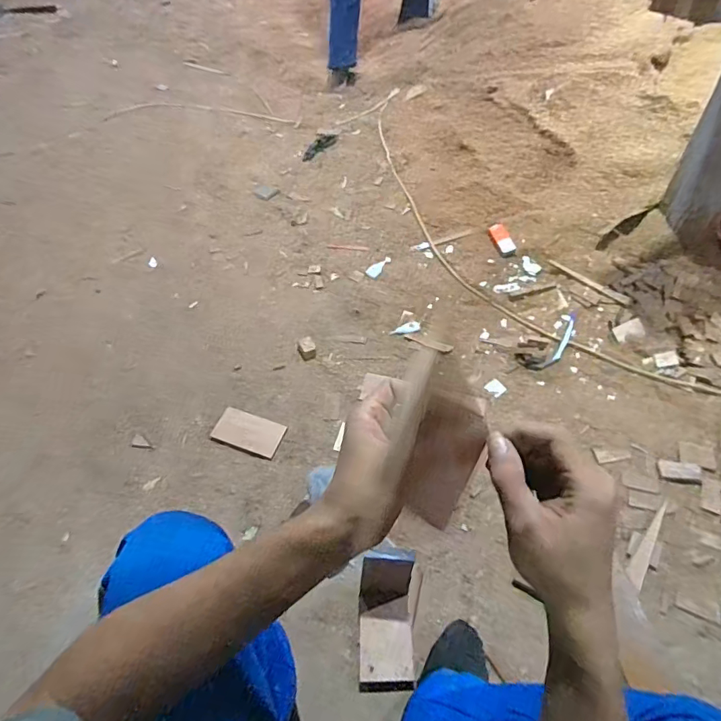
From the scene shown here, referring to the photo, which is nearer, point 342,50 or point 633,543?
point 633,543

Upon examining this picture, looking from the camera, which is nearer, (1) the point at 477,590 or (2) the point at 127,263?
(1) the point at 477,590

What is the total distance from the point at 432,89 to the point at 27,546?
220.2 centimetres

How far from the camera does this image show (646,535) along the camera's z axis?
93.7cm

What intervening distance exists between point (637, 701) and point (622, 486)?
26.94 inches

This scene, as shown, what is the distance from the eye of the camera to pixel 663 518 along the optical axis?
97.6 cm

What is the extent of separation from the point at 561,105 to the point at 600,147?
9.58 inches

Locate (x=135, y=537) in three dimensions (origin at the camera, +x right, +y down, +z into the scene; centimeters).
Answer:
(-20.8, 16.4, 43.9)

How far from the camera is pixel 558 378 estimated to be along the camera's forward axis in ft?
3.975

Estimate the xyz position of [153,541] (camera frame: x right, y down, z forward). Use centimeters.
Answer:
(-19.5, 17.0, 44.4)

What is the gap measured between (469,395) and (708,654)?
64.7 cm

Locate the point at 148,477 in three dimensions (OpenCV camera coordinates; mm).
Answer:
(-475, 263, 1063)

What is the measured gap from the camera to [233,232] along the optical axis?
1.676 m

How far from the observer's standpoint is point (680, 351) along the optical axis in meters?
1.230

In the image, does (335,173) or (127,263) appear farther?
(335,173)

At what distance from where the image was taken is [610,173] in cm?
147.3

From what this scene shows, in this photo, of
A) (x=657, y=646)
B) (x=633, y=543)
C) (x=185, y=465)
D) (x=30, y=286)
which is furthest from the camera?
(x=30, y=286)

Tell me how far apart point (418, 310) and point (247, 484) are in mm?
688

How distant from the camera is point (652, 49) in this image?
164.5 cm

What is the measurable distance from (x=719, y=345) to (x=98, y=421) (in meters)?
1.578

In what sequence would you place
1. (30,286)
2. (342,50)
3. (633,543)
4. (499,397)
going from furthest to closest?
1. (342,50)
2. (30,286)
3. (499,397)
4. (633,543)

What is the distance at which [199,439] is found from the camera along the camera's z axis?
3.646 ft

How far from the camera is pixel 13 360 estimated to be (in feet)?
4.282
